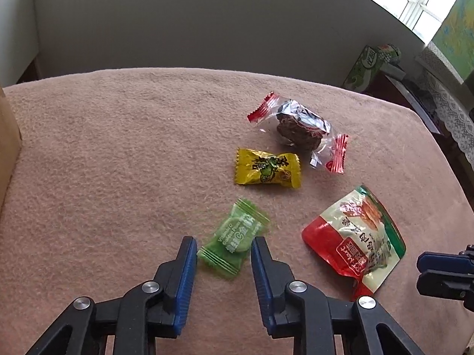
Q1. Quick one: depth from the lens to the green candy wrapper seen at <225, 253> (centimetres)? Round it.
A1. 12

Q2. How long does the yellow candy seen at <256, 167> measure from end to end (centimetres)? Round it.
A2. 5

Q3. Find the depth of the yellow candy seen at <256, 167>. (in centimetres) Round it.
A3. 16

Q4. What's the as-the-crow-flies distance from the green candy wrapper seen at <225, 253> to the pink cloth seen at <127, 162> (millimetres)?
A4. 88

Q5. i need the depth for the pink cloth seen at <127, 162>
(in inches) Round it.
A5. 6

